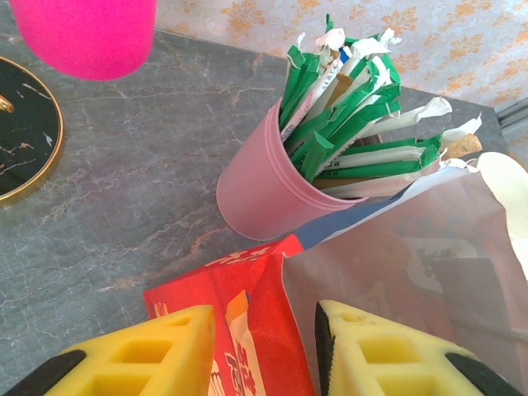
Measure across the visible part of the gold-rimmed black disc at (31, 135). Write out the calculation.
Real size ≈ 11.7 cm
Edges: (31, 73), (31, 192)
Size in pixels = 192 - 73 = 119 px
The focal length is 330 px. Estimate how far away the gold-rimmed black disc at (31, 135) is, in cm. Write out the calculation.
Depth = focal length × real size / size in pixels = 330 × 11.7 / 119 = 32.4 cm
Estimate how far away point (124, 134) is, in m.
0.352
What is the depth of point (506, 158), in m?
0.319
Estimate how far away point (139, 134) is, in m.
0.359
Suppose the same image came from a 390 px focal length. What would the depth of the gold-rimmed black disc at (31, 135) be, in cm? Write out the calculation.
Depth = focal length × real size / size in pixels = 390 × 11.7 / 119 = 38.3 cm
